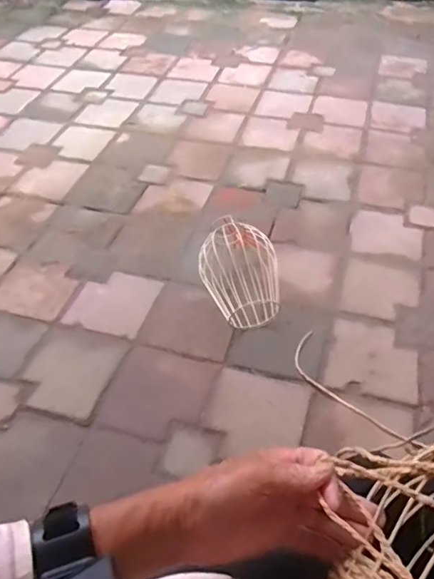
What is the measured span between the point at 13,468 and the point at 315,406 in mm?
574

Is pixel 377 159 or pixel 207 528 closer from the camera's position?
pixel 207 528

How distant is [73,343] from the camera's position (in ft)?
3.81

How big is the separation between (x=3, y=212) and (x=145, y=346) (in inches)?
26.40

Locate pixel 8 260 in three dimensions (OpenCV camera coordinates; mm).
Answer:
(-550, -77, 1362)

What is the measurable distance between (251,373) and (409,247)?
606 millimetres

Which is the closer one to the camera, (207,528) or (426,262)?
(207,528)

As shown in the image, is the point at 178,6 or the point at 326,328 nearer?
the point at 326,328

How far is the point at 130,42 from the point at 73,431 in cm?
205.0

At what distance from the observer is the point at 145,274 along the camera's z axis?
4.337ft

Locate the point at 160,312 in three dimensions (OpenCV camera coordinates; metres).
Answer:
(-0.131, 0.053, 1.192)

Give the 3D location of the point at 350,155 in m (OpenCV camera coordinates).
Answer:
(0.429, -0.430, 1.594)

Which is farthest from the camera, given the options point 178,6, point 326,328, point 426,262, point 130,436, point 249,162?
point 178,6

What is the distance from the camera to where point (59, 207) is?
1531 mm

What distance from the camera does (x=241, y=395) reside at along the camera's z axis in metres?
1.02

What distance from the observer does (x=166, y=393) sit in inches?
41.40

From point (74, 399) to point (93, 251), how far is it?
1.431 feet

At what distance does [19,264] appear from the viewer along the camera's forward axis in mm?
1356

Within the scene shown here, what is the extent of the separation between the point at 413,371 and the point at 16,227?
111.6 cm

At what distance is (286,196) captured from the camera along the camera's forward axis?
1.49 metres

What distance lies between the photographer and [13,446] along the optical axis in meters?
0.99

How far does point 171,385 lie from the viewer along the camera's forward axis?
42.03 inches

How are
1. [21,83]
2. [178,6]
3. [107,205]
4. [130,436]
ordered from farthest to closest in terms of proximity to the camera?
[178,6], [21,83], [107,205], [130,436]
